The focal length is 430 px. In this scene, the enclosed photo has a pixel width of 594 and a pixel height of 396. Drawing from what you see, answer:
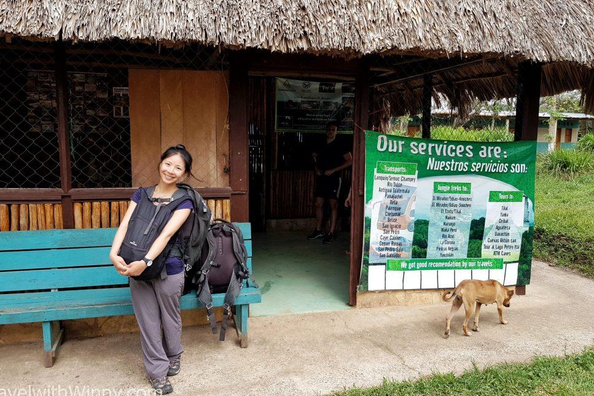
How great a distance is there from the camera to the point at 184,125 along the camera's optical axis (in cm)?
390

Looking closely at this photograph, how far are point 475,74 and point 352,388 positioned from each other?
4.77 metres

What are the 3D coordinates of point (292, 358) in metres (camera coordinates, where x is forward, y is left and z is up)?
(3.35, 0.03, -1.25)

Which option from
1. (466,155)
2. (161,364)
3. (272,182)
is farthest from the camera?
(272,182)

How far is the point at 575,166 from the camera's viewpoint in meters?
11.7

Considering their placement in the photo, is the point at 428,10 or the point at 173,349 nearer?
the point at 173,349

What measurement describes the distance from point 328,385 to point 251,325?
113cm

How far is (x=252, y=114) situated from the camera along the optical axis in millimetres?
7158

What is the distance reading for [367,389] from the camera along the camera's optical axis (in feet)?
9.53

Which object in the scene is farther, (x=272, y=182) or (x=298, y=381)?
(x=272, y=182)

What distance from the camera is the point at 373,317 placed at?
4117 millimetres

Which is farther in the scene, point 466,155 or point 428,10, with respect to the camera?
point 466,155

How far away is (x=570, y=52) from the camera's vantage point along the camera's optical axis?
3796mm

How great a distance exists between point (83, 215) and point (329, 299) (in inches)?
98.2

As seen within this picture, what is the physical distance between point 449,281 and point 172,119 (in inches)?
126

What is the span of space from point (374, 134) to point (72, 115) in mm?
3545

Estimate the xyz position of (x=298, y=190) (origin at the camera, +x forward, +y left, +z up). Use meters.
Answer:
(7.50, -0.02, 0.14)

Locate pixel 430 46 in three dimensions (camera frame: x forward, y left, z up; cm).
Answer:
(355, -111, 126)

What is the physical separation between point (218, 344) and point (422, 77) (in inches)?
192

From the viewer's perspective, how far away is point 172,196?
292cm

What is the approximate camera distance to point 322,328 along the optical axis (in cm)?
386

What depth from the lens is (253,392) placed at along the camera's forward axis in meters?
2.88

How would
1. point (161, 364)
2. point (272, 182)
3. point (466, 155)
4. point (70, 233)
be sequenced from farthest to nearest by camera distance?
point (272, 182) > point (466, 155) > point (70, 233) > point (161, 364)
